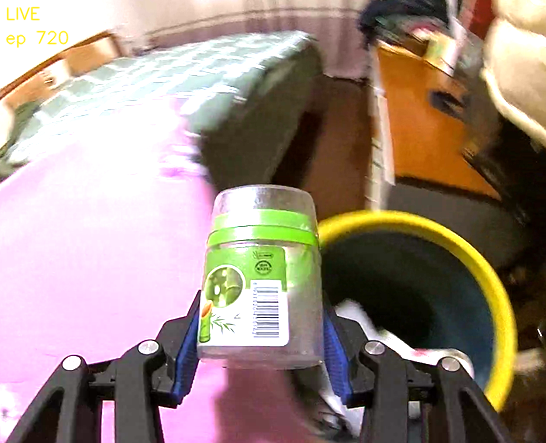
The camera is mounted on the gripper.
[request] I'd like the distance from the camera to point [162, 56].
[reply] 1.721 m
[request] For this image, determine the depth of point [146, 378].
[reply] 0.058 m
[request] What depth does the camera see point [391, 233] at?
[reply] 0.241 m
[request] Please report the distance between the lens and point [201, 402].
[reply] 0.109 m
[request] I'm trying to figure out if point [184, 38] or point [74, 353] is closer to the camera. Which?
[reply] point [74, 353]
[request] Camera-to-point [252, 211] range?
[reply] 0.100 m
